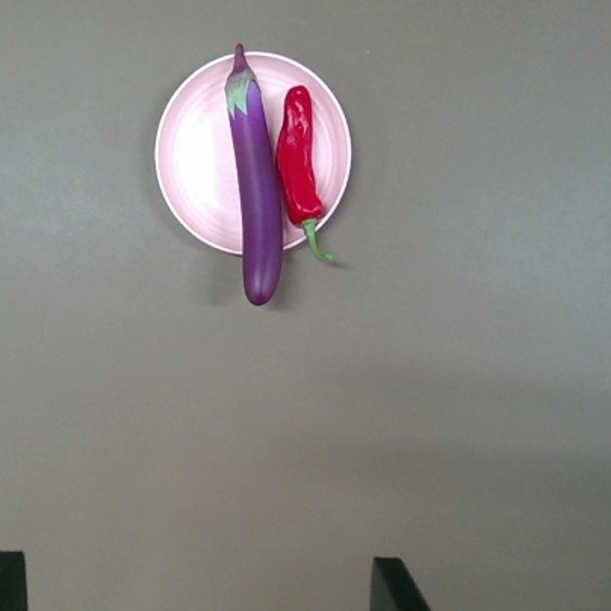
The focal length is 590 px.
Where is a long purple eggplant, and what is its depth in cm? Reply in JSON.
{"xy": [259, 195], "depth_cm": 56.7}
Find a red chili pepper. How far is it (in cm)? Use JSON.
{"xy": [294, 155], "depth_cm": 57.1}
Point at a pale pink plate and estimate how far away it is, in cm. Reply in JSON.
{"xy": [192, 147], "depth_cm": 61.0}
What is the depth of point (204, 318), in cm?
64.5
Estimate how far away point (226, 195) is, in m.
0.617
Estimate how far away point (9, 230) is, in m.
0.634
